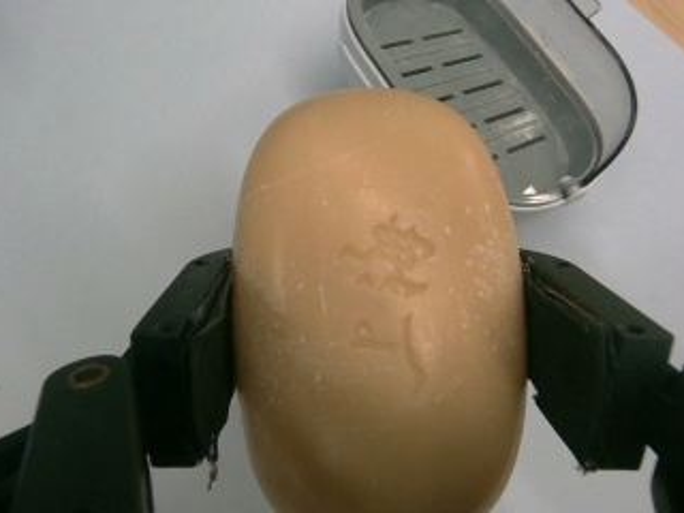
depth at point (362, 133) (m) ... 0.084
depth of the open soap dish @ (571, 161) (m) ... 0.186
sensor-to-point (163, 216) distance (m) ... 0.214
